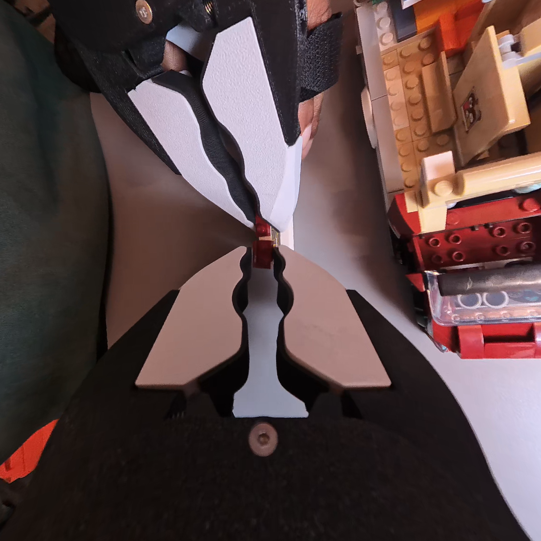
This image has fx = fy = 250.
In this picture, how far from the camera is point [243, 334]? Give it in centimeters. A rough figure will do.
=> 8 centimeters
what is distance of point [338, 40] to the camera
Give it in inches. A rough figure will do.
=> 4 inches
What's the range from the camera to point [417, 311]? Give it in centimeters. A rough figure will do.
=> 13 centimeters
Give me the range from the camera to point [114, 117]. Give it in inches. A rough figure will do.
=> 9 inches
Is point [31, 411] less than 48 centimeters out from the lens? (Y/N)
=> Y
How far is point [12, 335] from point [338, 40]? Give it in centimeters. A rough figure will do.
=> 25 centimeters
